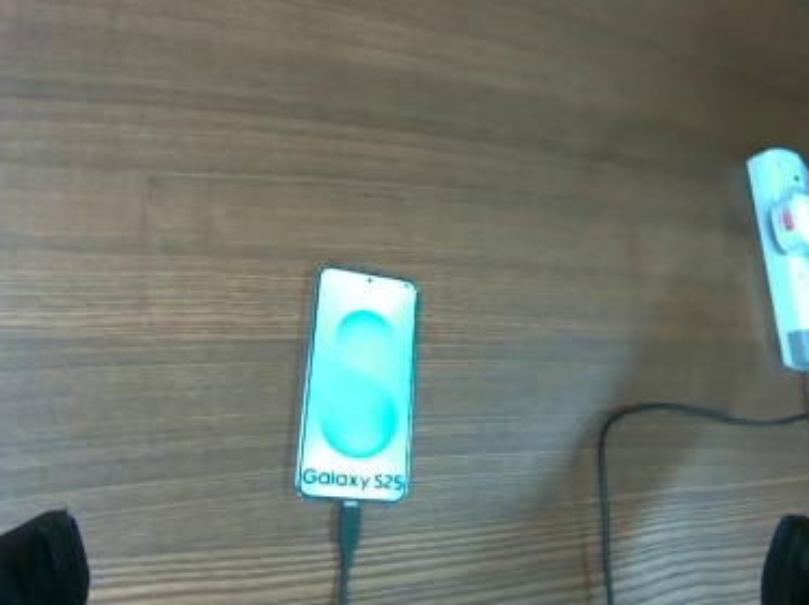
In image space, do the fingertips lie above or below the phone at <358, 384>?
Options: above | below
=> below
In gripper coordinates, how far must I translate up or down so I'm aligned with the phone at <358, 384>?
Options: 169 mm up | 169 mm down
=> 169 mm down
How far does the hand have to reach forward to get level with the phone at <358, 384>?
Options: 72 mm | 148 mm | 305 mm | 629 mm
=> 305 mm
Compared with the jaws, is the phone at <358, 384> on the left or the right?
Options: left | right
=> left
